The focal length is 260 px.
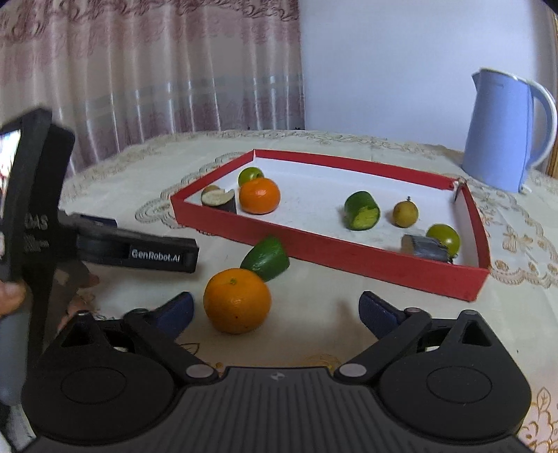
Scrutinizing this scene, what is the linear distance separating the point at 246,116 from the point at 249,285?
3.716 ft

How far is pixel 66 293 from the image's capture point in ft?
0.434

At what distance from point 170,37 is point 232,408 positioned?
3.588 feet

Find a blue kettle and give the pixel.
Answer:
(502, 132)

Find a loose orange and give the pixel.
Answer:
(237, 300)

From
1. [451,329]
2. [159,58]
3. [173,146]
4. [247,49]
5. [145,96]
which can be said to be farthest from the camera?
[247,49]

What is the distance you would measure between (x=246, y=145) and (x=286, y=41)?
97.6 centimetres

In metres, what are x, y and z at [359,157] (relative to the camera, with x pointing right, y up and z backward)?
(0.156, 0.144, -0.467)

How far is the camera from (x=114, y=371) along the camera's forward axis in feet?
0.159

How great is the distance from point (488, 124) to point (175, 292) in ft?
1.824

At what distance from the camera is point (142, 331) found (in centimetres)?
7.1

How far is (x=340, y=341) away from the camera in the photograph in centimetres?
15.4

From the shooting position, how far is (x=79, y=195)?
39.5 cm

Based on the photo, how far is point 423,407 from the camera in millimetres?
39

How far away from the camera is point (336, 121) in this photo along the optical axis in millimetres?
1215

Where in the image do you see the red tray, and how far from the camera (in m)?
(349, 260), 0.198 m

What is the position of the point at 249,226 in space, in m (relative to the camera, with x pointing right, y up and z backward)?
(-0.025, 0.005, -0.227)

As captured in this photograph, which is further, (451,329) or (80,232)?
(80,232)

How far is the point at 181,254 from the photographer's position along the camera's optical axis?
163 mm

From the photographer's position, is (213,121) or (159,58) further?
(213,121)
